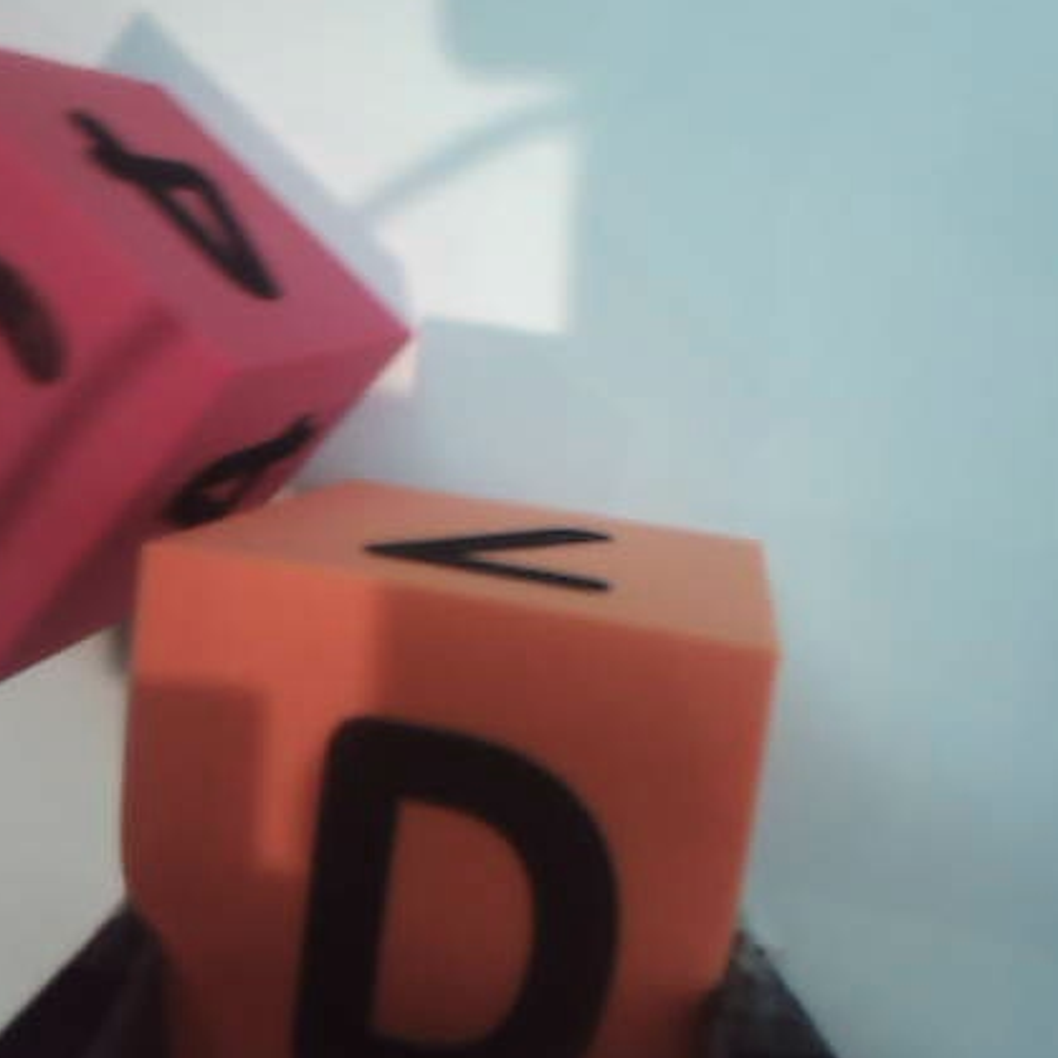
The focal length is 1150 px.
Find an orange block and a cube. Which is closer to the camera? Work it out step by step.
Orange block: at (444, 735), depth ≈ 9.0 cm
Cube: at (34, 337), depth ≈ 11.9 cm
Depths: 9.0 < 11.9
Closer: orange block
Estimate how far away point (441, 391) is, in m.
0.161
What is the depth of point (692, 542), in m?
0.141
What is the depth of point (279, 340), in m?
0.127
